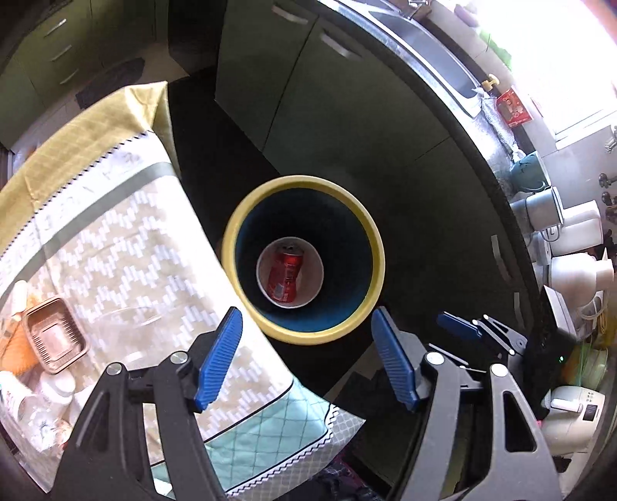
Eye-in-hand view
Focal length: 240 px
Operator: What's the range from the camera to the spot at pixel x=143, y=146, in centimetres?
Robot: 21.1 centimetres.
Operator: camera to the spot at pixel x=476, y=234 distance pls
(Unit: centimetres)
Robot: 45.0 centimetres.
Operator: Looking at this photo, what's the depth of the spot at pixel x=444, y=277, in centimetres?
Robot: 62.0 centimetres.
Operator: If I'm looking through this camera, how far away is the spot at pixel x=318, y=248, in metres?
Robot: 0.462 metres.
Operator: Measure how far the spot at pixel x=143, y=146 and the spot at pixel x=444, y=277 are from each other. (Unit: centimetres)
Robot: 75.5 centimetres.
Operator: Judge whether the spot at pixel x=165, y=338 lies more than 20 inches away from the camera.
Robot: Nope.
